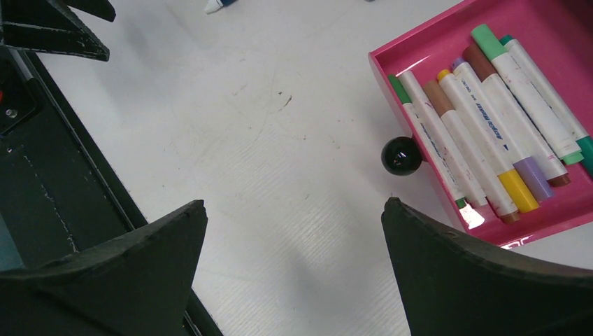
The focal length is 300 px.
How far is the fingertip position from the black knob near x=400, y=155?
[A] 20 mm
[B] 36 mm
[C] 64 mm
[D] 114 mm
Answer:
[D] 114 mm
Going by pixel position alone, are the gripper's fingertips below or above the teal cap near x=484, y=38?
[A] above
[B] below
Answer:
[B] below
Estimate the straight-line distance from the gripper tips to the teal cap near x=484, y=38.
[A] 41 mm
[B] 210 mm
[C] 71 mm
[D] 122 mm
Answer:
[B] 210 mm
